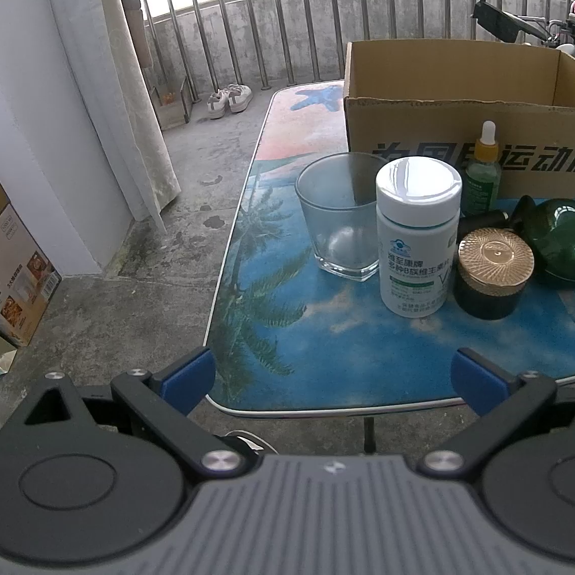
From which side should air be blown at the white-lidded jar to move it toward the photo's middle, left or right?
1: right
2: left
1
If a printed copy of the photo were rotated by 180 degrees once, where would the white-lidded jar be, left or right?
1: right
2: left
2
